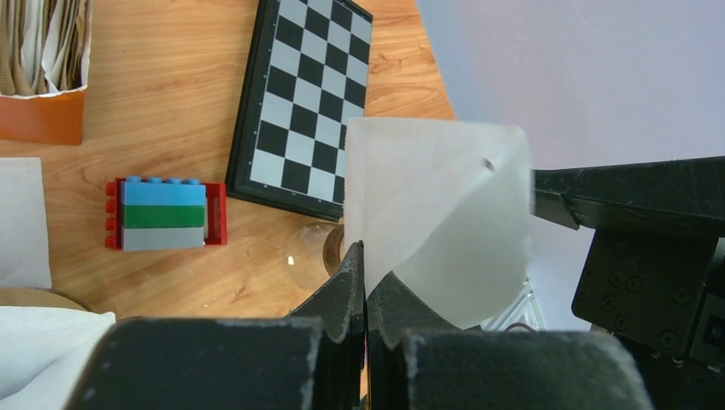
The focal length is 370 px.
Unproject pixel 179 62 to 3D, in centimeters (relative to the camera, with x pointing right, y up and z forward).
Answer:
(-20.8, 16.0, 40.2)

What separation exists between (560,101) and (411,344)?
715mm

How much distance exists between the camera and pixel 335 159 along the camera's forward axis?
1.550ft

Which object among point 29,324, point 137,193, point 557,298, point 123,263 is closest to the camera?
point 29,324

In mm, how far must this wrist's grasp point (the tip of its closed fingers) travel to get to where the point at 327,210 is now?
311

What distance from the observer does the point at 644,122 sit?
569 millimetres

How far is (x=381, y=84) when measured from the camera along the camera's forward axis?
0.602 m

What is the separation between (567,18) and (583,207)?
2.001ft

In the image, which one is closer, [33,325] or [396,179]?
[396,179]

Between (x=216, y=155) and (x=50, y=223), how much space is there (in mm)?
161

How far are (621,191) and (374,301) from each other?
0.081 m

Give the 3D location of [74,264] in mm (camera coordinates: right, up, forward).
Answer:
(-258, -49, 321)

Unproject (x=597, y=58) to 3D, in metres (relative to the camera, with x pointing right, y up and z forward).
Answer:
(0.362, 0.238, 0.581)

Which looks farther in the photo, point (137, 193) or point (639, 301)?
point (137, 193)

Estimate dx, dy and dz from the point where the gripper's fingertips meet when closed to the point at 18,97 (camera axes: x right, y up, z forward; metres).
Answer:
(-0.212, 0.085, 0.074)

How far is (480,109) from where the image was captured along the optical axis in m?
0.742

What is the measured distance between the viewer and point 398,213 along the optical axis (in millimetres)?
126

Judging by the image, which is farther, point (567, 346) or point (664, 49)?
point (664, 49)

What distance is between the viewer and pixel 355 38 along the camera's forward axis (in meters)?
0.526

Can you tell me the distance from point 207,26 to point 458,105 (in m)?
0.506

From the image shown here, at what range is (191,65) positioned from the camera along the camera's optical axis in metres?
0.410

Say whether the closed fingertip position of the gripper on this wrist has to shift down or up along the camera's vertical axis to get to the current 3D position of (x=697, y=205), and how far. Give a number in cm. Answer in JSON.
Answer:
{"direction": "up", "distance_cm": 1.8}

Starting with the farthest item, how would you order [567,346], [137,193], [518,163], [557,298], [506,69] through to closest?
[557,298], [506,69], [137,193], [518,163], [567,346]

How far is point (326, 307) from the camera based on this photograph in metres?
0.085

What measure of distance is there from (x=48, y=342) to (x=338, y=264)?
0.235 metres

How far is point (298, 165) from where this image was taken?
1.435ft

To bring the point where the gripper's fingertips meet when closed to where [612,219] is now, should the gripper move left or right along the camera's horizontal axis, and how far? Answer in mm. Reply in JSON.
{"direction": "right", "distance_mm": 83}
